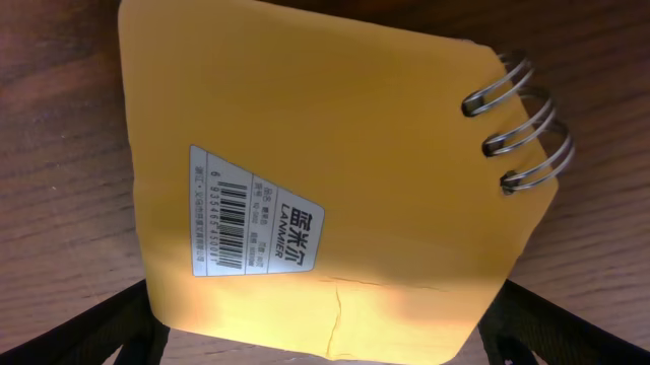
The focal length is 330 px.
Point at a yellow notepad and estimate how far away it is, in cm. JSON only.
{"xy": [335, 229], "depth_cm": 6.4}
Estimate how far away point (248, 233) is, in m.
0.065
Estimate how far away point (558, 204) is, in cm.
8.1
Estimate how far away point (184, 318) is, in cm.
7.9
